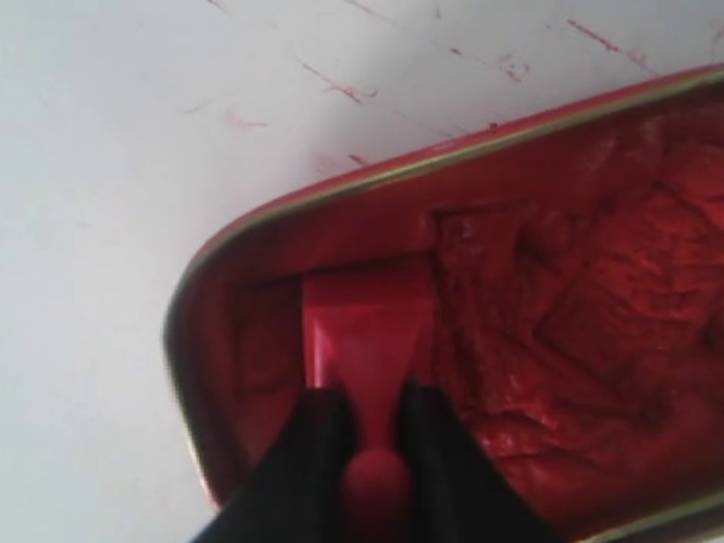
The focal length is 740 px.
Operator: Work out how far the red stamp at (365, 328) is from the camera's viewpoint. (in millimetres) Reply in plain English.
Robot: The red stamp at (365, 328) appears at a camera distance of 111 mm.
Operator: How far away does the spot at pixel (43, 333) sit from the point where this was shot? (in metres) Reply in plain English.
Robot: From where the picture was taken, the spot at pixel (43, 333) is about 0.157 m away.
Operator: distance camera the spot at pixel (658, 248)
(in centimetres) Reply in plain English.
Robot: In this image, the depth of the spot at pixel (658, 248) is roughly 14.2 cm.
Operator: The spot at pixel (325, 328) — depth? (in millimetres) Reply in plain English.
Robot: The range from the camera to the spot at pixel (325, 328) is 110 mm.
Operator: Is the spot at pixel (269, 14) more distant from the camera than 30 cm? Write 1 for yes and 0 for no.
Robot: 0
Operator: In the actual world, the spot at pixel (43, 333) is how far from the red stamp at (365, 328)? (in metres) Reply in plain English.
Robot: The vector from the spot at pixel (43, 333) to the red stamp at (365, 328) has a length of 0.082 m.
